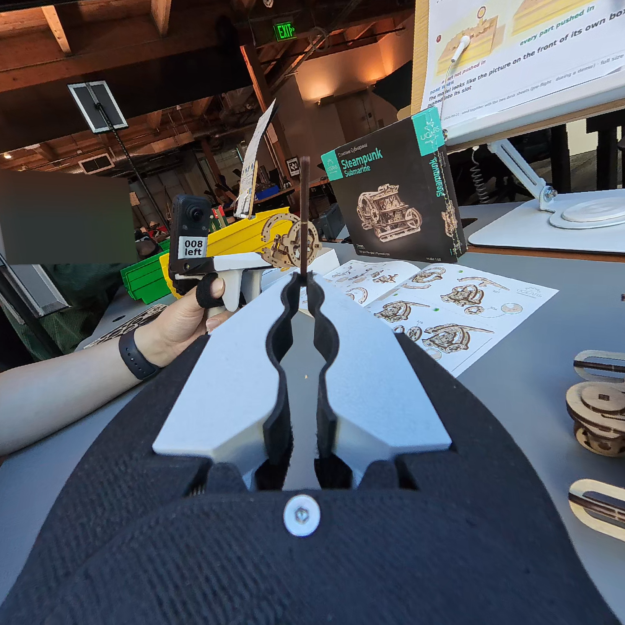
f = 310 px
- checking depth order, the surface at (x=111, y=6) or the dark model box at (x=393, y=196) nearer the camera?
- The dark model box at (x=393, y=196)
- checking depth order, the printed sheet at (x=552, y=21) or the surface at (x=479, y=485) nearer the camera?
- The surface at (x=479, y=485)
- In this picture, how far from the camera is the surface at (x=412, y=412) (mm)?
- Roughly 72 millimetres
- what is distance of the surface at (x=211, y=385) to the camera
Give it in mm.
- Roughly 79 millimetres
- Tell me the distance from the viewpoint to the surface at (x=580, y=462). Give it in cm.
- Roughly 15.0 centimetres
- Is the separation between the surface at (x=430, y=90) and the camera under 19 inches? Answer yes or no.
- Yes
